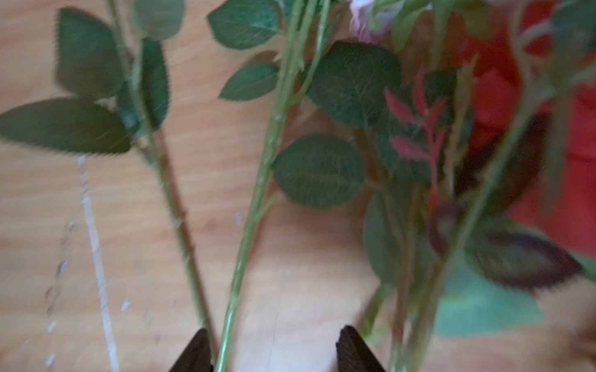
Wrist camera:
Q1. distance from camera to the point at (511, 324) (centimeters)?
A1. The point at (511, 324) lies at roughly 13 centimeters from the camera.

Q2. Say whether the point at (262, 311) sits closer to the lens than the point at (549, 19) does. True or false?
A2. False

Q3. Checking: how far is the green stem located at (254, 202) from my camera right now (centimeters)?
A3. The camera depth at the green stem located at (254, 202) is 14 centimeters.

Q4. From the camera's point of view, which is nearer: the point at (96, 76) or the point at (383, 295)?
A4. In this photo, of the point at (96, 76) and the point at (383, 295), the one closer to the camera is the point at (383, 295).

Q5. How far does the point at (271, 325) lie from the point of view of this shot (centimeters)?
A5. The camera is separated from the point at (271, 325) by 14 centimeters.

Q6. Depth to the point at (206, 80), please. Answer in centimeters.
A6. From where the picture was taken, the point at (206, 80) is about 15 centimeters away.

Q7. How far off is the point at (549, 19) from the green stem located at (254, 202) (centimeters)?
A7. A string stretched from the green stem located at (254, 202) to the point at (549, 19) would measure 12 centimeters.

